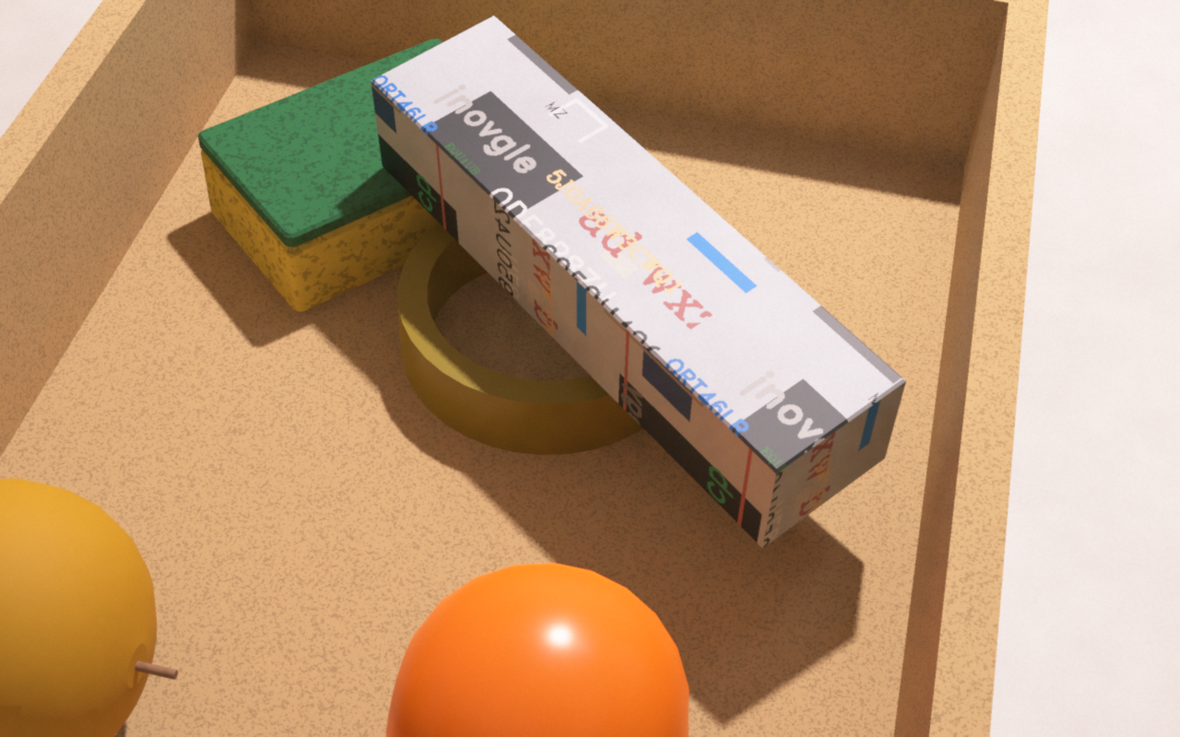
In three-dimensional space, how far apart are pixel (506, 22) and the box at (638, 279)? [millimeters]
183
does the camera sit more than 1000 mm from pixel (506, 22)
Nope.
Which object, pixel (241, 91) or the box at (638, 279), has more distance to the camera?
pixel (241, 91)
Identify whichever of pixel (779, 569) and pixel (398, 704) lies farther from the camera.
pixel (779, 569)
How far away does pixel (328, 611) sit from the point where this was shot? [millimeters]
469
